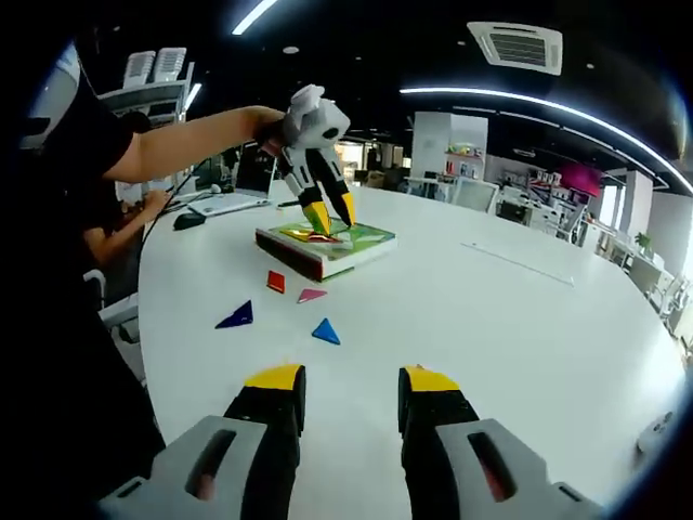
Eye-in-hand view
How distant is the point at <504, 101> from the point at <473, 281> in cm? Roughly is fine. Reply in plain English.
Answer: Straight-line distance, the point at <473, 281> to the point at <504, 101>: 485 cm.
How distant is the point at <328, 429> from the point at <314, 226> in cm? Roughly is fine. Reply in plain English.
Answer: Straight-line distance, the point at <314, 226> to the point at <328, 429>: 27 cm.
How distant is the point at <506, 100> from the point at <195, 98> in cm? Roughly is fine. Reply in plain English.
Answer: Straight-line distance, the point at <195, 98> to the point at <506, 100>: 623 cm.
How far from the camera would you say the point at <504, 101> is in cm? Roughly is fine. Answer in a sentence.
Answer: The point at <504, 101> is at a depth of 282 cm.
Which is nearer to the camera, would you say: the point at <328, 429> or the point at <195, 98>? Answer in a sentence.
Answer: Comparing the point at <328, 429> with the point at <195, 98>, the nearer to the camera is the point at <328, 429>.
